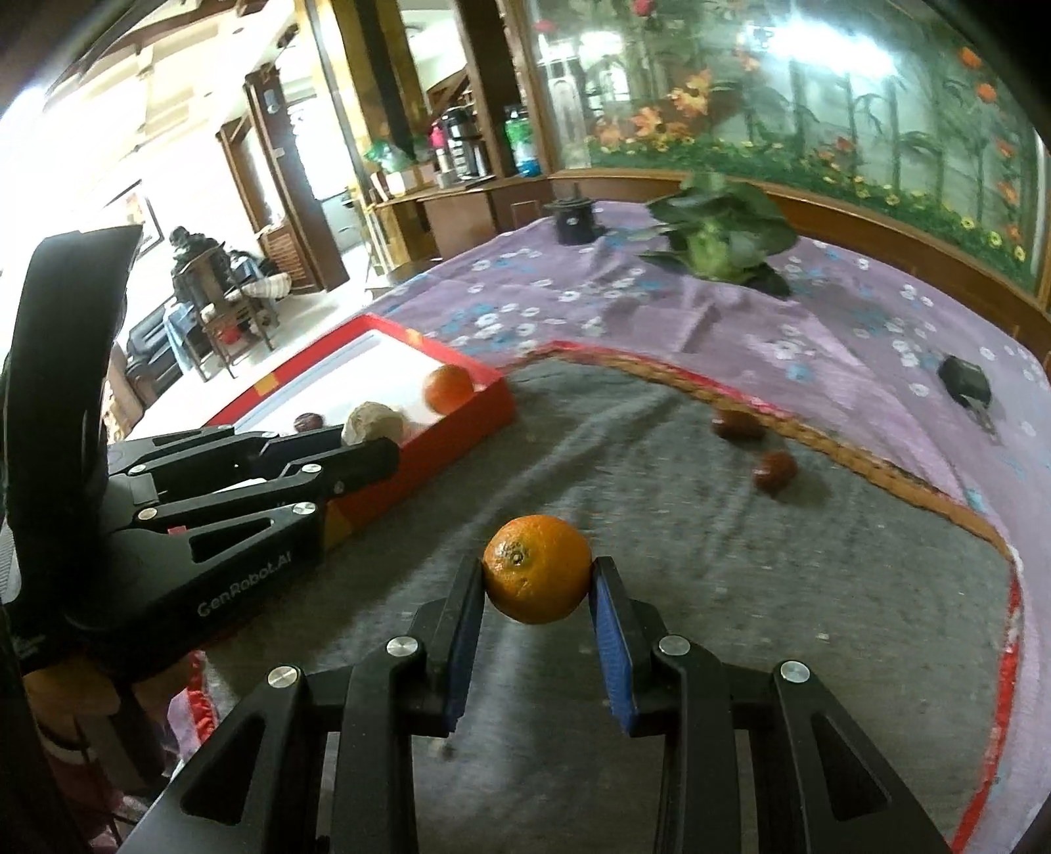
Operator: After rotating the image a quarter turn to the right, would the orange at (538, 558) sit below or above the wrinkled dark date at (775, 470)? Answer in JSON.
Robot: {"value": "above"}
Operator: Which direction, right or left as seen in the image, should the wrinkled dark date at (775, 470) be nudged to get it closer to the orange at (538, 558)? Answer in JSON.
Robot: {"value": "left"}
Operator: If a portrait-mode effect kept the foreground crisp and blurred the background, which of the orange at (538, 558) or the wrinkled dark date at (775, 470) would end up sharper? Answer in JSON.
Robot: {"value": "the orange"}
Operator: Pushing it toward the image centre, which direction does the purple flowered cloth at (848, 354) go: left or right? Answer in JSON.
Robot: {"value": "left"}
